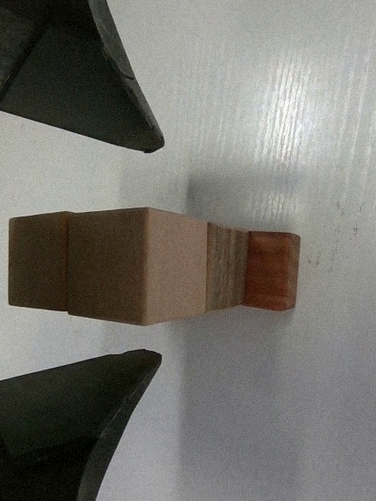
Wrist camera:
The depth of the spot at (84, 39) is eighty millimetres.
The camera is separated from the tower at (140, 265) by eighty-seven millimetres.
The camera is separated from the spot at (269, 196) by one hundred forty-seven millimetres.
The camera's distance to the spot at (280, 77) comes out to one hundred forty-seven millimetres.
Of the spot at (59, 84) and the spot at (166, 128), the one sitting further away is the spot at (166, 128).
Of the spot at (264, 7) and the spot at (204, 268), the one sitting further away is the spot at (264, 7).
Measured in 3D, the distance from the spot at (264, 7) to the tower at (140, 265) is one hundred thirty-four millimetres.
